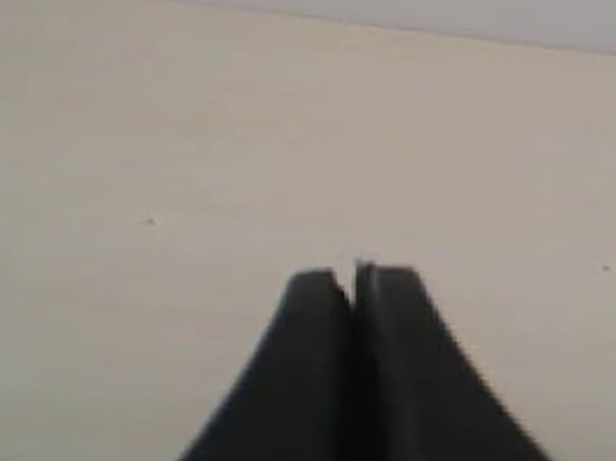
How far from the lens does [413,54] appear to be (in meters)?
0.665

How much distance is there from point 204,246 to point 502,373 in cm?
13.3

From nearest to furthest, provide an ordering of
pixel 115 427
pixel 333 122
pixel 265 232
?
pixel 115 427 → pixel 265 232 → pixel 333 122

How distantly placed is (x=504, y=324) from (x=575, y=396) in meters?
0.043

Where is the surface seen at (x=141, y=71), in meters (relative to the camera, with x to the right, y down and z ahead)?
(-0.089, -0.084, 0.612)

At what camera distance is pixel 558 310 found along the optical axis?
1.592 ft

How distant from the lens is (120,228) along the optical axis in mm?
498

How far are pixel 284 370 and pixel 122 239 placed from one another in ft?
1.320

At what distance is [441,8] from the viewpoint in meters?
0.673

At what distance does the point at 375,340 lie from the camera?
10.1 cm

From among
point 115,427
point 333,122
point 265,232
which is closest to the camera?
point 115,427

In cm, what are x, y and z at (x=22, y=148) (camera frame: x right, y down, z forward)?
(-13.2, -3.8, 53.9)

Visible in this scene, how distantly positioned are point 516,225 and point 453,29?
0.627 feet

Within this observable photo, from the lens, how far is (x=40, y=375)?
16.66 inches

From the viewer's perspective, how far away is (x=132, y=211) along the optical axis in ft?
1.666

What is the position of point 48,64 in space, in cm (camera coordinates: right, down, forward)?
(-13.8, -8.8, 60.8)

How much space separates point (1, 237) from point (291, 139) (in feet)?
0.504

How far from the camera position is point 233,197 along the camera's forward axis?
52.4cm

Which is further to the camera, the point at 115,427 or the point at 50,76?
the point at 50,76

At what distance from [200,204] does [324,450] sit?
436 mm

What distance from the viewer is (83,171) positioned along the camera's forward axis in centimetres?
52.8

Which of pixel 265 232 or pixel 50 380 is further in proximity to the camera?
pixel 265 232
